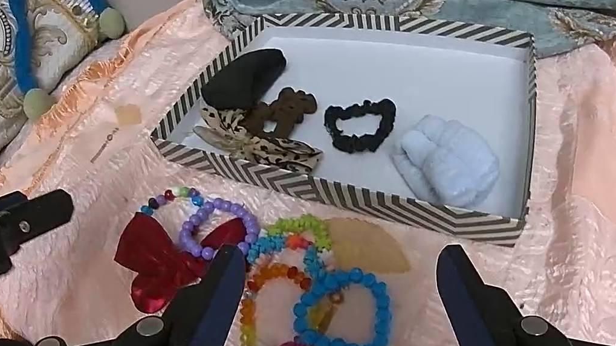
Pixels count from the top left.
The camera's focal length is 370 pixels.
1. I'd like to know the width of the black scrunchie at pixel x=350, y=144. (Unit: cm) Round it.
6 cm or so.
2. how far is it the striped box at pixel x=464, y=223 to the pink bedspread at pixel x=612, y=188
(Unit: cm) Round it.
13 cm
